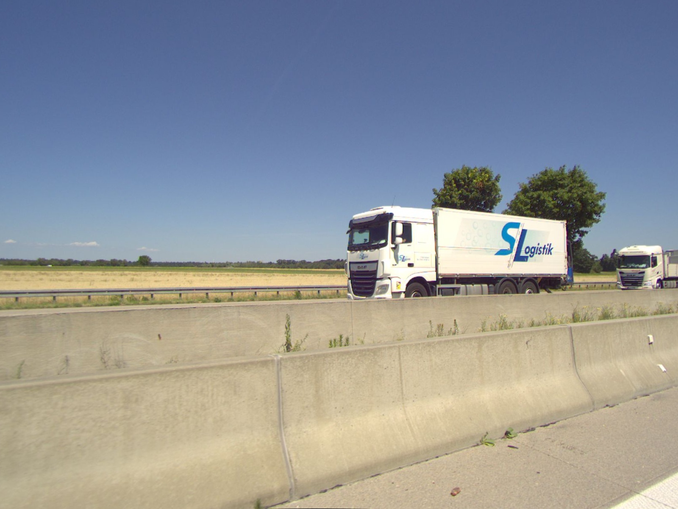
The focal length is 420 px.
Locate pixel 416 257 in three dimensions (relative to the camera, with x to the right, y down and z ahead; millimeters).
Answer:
(2669, 101, 14485)

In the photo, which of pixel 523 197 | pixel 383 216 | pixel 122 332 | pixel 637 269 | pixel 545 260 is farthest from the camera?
pixel 523 197

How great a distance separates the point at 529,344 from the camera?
430cm

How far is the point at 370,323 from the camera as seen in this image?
5.99m

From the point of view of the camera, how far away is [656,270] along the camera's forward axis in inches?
1350

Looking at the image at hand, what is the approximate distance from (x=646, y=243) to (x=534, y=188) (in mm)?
11927

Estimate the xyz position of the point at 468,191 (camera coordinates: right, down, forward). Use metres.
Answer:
(10.51, -4.93, 34.63)

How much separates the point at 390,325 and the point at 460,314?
1.47m

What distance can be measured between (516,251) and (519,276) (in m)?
1.02

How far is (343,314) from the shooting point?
5.74m

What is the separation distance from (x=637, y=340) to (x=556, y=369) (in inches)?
70.3

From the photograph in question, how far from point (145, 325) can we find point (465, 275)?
43.5ft

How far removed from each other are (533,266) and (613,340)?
44.2ft

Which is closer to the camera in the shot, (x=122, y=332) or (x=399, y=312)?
(x=122, y=332)

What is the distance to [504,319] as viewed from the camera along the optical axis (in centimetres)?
727

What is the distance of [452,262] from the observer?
15.3 m

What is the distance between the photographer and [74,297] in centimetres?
2080

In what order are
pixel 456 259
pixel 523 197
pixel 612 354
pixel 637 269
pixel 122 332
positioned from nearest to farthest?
pixel 122 332 < pixel 612 354 < pixel 456 259 < pixel 637 269 < pixel 523 197

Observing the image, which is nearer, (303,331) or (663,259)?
(303,331)

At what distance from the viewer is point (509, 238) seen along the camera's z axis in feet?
55.9

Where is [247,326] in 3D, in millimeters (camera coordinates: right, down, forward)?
(-1105, 834, 4958)

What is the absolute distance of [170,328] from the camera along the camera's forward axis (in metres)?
4.49

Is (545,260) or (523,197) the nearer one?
(545,260)
